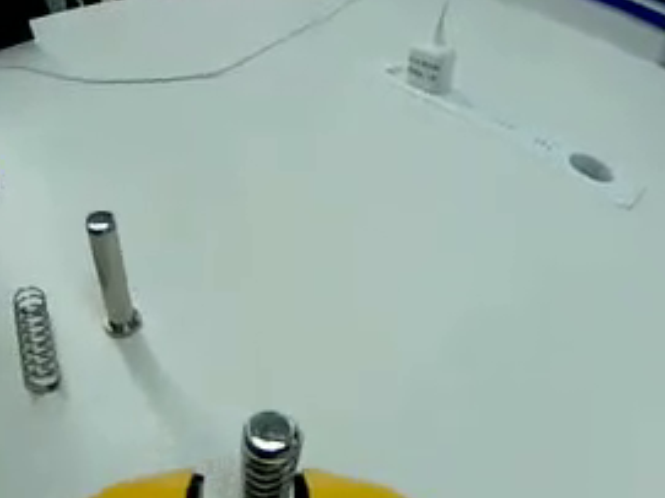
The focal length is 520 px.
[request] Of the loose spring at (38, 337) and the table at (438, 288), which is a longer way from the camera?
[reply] The table, by depth.
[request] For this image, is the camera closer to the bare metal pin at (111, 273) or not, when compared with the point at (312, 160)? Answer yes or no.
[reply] Yes.
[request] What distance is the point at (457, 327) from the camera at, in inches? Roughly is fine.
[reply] Maybe 9 inches.
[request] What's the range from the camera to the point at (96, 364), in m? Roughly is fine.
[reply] Somewhere near 0.19 meters.
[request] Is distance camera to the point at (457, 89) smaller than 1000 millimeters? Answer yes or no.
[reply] Yes.
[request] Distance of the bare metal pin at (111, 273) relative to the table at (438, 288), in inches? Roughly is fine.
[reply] Roughly 6 inches.
